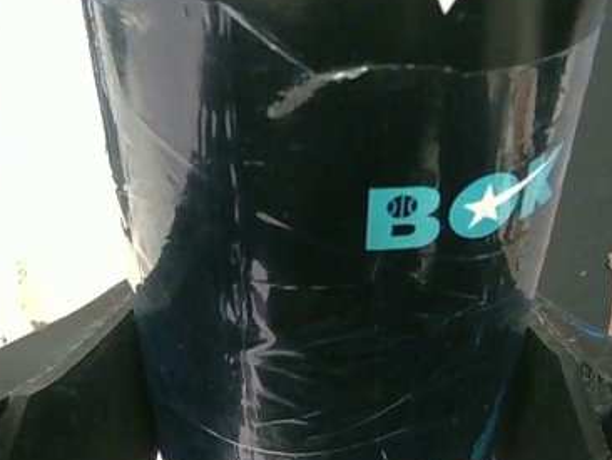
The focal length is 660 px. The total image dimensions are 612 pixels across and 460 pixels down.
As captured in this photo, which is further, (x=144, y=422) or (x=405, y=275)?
(x=144, y=422)

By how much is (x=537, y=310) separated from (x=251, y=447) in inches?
2.04

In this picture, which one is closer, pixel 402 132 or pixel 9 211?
pixel 402 132

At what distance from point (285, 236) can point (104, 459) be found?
2.01 inches

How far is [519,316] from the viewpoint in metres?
0.093

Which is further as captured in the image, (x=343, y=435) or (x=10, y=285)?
(x=10, y=285)

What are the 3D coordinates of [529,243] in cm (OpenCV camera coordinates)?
(2.8, 0.2, 8.1)

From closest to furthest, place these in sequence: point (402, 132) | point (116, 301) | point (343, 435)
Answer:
point (402, 132), point (343, 435), point (116, 301)

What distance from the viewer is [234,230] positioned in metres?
0.073

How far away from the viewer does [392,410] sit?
3.42 inches

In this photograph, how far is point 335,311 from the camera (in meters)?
0.076

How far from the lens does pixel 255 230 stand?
7.1cm

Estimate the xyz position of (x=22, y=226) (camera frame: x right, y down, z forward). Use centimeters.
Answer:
(-14.7, -0.2, 34.7)

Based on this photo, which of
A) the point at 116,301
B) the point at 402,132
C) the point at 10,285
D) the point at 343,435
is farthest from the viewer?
the point at 10,285

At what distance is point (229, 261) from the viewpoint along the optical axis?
0.076 metres

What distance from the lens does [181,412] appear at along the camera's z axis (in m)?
0.101

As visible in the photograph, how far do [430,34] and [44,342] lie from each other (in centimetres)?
7.2

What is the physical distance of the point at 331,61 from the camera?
58mm

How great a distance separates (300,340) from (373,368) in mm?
10

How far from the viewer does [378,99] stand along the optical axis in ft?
0.197

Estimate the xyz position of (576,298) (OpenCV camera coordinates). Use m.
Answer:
(0.150, 0.038, 0.359)

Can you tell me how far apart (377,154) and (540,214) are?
29 mm
